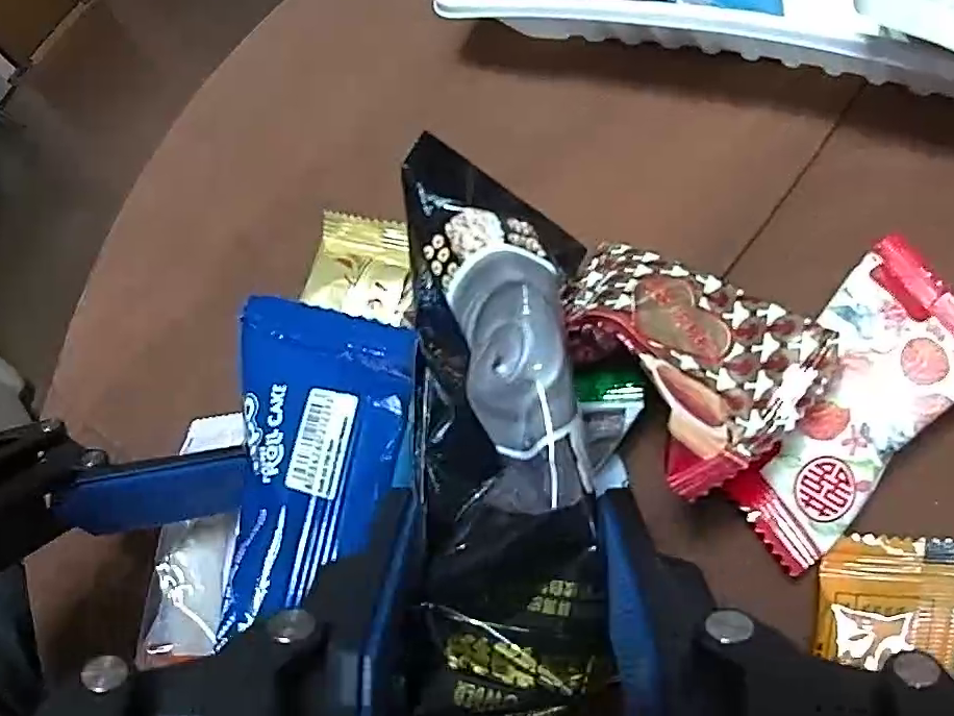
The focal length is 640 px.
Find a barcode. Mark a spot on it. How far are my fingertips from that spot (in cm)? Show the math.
Where the fingertips would meet: pixel (509, 515), depth ≈ 12.9 cm
Barcode: pixel (327, 419), depth ≈ 12.9 cm
Ahead = object depth - fingertip depth = 12.9 - 12.9 = 0.0 cm
Right of the fingertips ≈ -3.8 cm
Down from the fingertips ≈ -2.0 cm
Straight-line distance = sqrt(ahead^2 + right^2 + down^2) = sqrt(0.0^2 + (-3.8)^2 + (-2.0)^2) = 4.3 cm
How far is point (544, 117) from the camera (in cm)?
19.6
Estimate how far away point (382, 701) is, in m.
0.070
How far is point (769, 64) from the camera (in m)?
0.170
